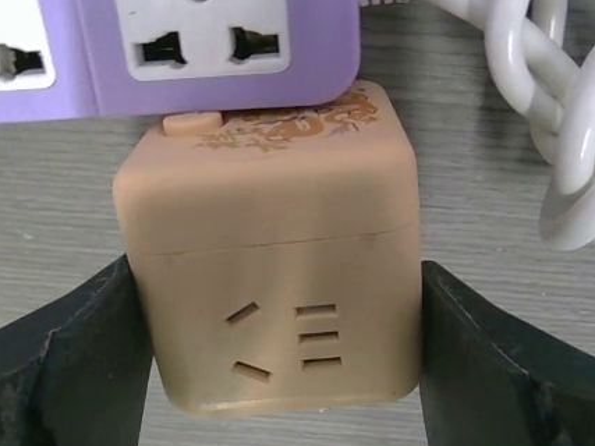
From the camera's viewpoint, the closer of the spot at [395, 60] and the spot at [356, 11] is the spot at [356, 11].
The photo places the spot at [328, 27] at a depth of 5 in.
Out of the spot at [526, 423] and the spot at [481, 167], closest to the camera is the spot at [526, 423].
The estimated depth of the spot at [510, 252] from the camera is 7 in.
